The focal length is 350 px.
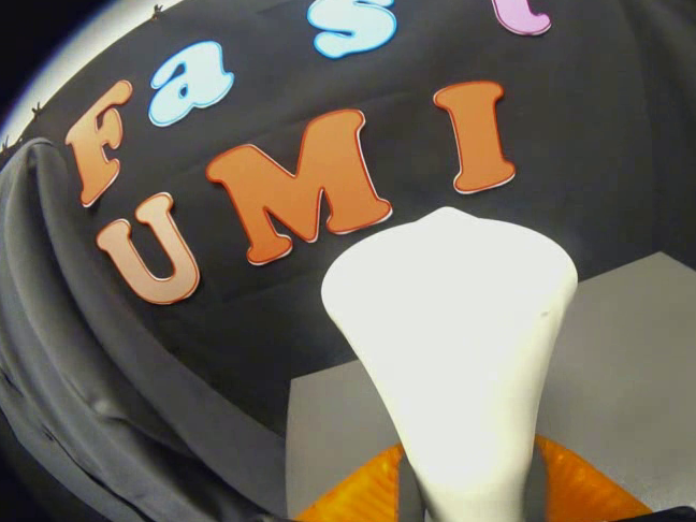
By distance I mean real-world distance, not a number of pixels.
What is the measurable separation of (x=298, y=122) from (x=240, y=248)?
1.166 ft

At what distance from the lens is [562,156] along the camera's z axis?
809mm

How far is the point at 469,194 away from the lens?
0.86 m

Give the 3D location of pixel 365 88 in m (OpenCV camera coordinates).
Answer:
(0.002, -0.468, 0.734)

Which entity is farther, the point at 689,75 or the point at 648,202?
the point at 648,202

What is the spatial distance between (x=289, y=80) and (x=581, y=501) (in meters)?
0.90

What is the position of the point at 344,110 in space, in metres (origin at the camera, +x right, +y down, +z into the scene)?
(-0.039, -0.400, 0.744)

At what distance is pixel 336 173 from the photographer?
78.9cm

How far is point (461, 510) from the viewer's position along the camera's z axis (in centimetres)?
8.9

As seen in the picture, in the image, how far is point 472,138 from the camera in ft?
2.62

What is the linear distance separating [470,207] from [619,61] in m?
0.74

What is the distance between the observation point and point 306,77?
710mm

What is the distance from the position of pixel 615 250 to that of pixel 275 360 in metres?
1.18

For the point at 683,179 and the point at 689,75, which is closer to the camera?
the point at 689,75

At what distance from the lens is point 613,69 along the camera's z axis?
65.0 cm

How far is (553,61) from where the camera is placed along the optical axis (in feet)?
2.25
